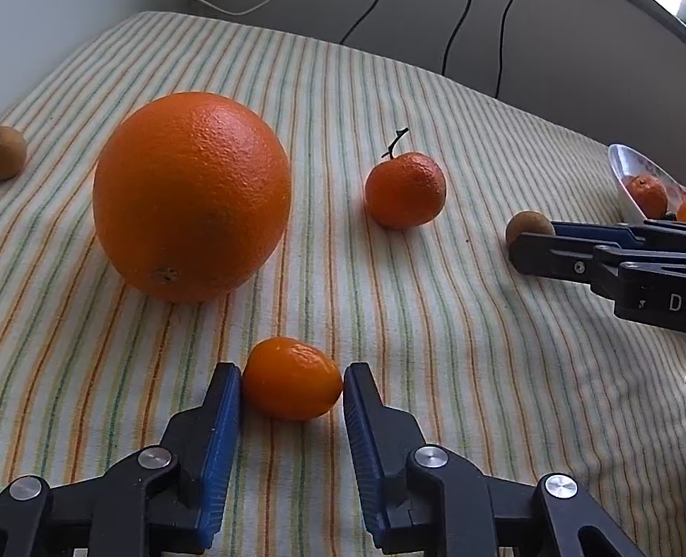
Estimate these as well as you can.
1. the depth at the surface at (450, 513)? Use centimeters.
I'd estimate 6.5 cm.
2. What is the depth value of the surface at (226, 420)? Use centimeters.
Close to 9.4 cm.
3. Looking at this photo, what's the depth of the surface at (498, 468)? Use centimeters.
It's 13.3 cm away.
4. Depth estimate for the surface at (370, 185), please. Use centimeters.
Roughly 18.8 cm.
5. Checking: how far is the surface at (77, 179) from my camera right now? Use centimeters.
15.9 cm, roughly.
6. How far does the camera sit from the surface at (128, 484)? Use centimeters.
6.6 cm from the camera.
7. How far back from the lens is the surface at (213, 201)? Use centimeters.
Roughly 10.6 cm.
